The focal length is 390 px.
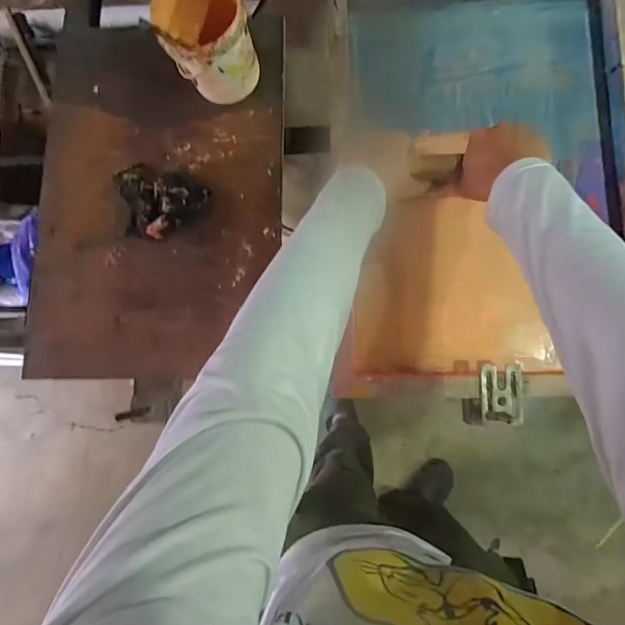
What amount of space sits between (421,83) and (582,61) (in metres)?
0.252

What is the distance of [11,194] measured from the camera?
1456mm

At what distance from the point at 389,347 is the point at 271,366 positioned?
31.8 cm

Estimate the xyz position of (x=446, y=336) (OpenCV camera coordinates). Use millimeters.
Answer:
(195, 35, 559)

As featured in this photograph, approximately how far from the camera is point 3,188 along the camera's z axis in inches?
56.41

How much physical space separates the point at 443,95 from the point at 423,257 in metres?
0.266

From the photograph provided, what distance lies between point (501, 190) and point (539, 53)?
36.8 centimetres

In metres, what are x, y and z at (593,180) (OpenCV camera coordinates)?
(0.415, -0.195, 0.543)

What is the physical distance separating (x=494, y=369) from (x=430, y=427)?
0.945 m

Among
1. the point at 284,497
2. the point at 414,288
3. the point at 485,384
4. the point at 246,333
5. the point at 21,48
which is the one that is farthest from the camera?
the point at 21,48

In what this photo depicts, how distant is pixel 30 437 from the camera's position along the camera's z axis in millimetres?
1579

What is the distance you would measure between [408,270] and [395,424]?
0.990 meters

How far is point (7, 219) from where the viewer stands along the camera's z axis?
1.447 metres

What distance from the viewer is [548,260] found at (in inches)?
13.06

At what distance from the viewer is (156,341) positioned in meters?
0.624

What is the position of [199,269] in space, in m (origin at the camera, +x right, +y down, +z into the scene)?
(-0.175, -0.067, 0.622)

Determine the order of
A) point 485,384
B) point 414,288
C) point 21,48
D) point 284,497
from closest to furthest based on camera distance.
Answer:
point 284,497 → point 485,384 → point 414,288 → point 21,48

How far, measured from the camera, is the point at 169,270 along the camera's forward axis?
62.6cm

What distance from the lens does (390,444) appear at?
1.435m

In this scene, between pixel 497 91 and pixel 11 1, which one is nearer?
pixel 497 91

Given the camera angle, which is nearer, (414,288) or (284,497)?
(284,497)

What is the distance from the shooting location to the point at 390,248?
575 mm

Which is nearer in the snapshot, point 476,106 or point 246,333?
point 246,333
